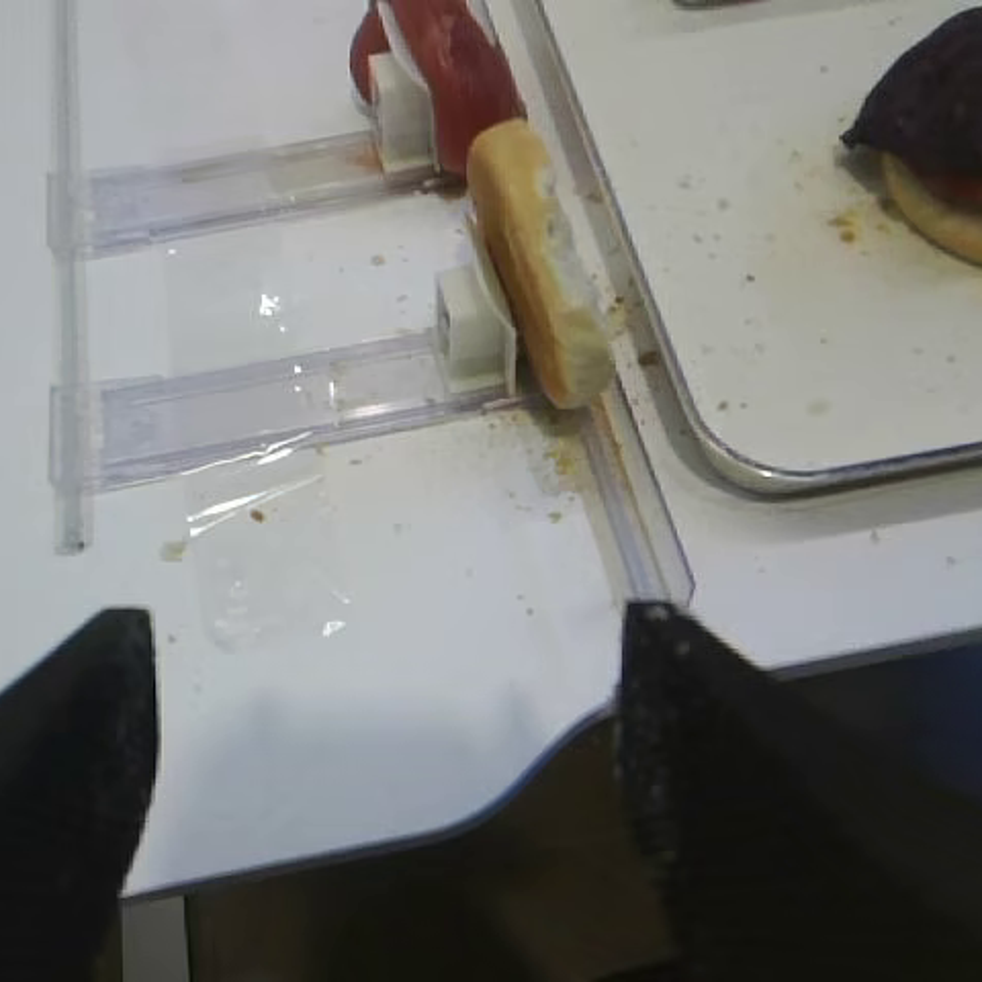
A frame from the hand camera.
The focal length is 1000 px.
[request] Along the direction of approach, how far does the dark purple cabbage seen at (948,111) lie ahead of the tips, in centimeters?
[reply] 23.6 cm
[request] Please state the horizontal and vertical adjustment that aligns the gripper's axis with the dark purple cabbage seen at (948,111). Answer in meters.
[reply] Right by 0.183 m, up by 0.051 m
